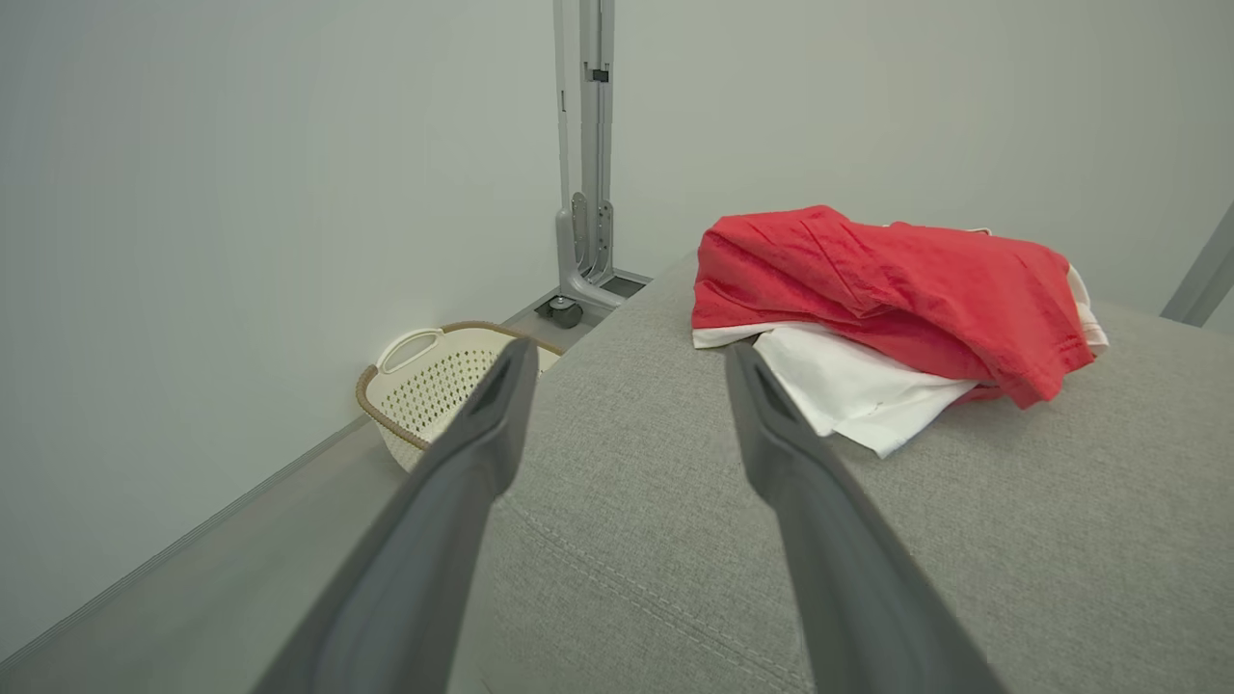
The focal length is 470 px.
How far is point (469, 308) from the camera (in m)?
0.81
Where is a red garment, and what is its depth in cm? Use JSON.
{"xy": [949, 297], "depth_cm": 25.8}
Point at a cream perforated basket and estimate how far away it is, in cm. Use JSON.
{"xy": [413, 393], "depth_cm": 70.1}
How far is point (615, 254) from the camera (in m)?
1.07
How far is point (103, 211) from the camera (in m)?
0.38
